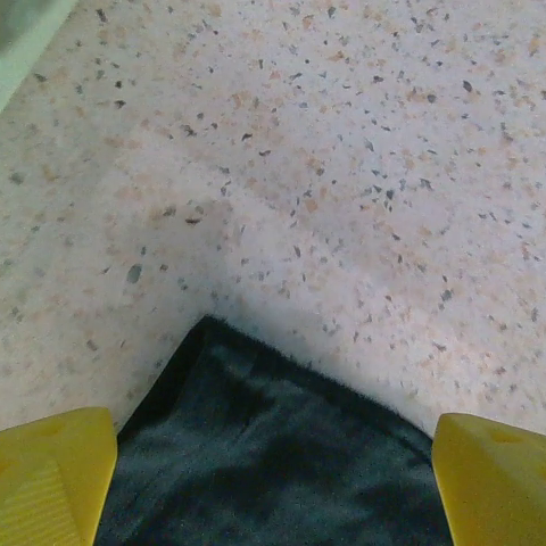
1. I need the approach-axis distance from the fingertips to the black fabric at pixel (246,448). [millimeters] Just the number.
23
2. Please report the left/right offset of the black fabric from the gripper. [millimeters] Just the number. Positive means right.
-8
